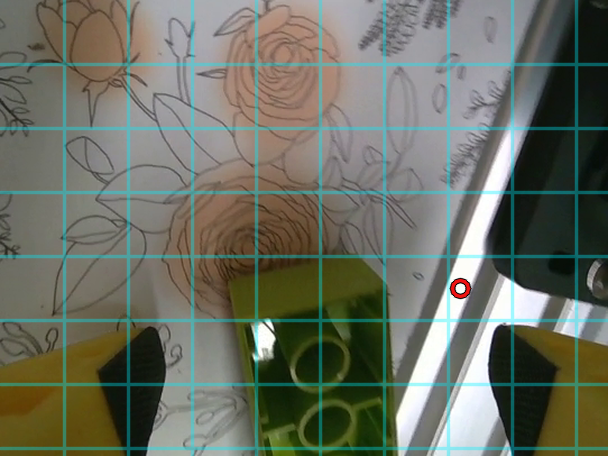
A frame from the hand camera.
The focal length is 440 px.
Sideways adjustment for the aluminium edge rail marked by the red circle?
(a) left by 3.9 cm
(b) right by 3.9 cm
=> (b)
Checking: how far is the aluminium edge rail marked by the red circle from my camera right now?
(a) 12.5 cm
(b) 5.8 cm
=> (a)
